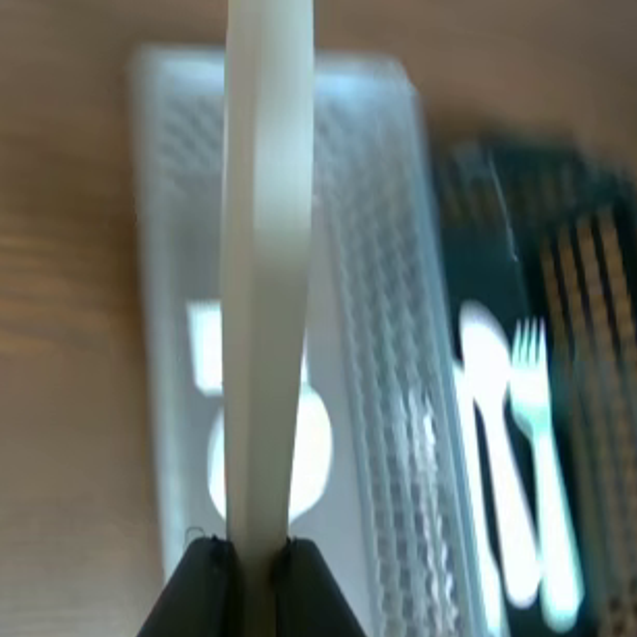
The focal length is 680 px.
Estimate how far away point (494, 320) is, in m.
0.390
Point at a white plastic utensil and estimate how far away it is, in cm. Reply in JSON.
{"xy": [486, 366], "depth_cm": 38.1}
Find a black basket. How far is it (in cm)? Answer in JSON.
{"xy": [542, 225], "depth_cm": 37.6}
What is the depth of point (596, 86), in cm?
46.0
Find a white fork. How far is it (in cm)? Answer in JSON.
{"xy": [528, 384], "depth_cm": 38.0}
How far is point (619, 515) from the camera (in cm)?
33.8
